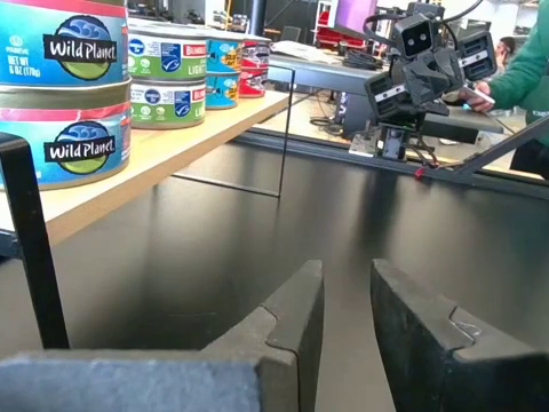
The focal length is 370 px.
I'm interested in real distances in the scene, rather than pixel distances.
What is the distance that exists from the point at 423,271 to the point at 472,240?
0.136 metres

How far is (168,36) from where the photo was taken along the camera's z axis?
0.254m

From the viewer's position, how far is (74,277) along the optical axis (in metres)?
0.371

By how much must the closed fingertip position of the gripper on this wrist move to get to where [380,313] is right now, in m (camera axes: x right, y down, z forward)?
(0.004, 0.006, -0.020)

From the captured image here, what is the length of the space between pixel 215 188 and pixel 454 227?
0.372 m

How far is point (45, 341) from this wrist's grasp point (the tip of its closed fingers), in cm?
13.3

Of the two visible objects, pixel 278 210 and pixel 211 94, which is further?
pixel 278 210

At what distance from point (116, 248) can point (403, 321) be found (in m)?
0.399

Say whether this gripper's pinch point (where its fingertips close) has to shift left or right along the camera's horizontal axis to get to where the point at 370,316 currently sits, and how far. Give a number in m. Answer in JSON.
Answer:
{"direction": "right", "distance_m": 0.070}

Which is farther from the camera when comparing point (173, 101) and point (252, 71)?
point (252, 71)

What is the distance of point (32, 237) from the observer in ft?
0.478

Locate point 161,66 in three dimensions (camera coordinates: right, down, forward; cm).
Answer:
(-7.5, -9.4, 26.0)

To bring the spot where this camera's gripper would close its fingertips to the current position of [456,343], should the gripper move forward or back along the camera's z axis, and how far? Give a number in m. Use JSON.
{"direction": "back", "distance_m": 0.051}

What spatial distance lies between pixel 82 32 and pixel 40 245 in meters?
0.087

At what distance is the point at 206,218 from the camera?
0.498 meters

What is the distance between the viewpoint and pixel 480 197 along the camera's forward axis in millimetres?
660

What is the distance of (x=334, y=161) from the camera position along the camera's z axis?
763 mm

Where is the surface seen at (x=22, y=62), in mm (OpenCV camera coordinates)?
(-97, -55, 153)

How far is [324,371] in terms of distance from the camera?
286 mm

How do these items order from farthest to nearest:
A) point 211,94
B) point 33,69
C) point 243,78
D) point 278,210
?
1. point 278,210
2. point 243,78
3. point 211,94
4. point 33,69

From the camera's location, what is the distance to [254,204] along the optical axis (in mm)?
551

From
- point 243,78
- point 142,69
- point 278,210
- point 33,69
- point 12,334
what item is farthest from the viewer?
point 278,210

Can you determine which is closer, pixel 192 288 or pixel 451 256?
pixel 192 288

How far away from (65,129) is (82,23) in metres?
0.045

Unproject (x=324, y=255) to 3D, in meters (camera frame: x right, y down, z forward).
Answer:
(0.060, 0.059, 0.438)

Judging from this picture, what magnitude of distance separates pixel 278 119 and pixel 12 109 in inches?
32.54

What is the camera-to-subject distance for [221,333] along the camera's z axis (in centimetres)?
31.7
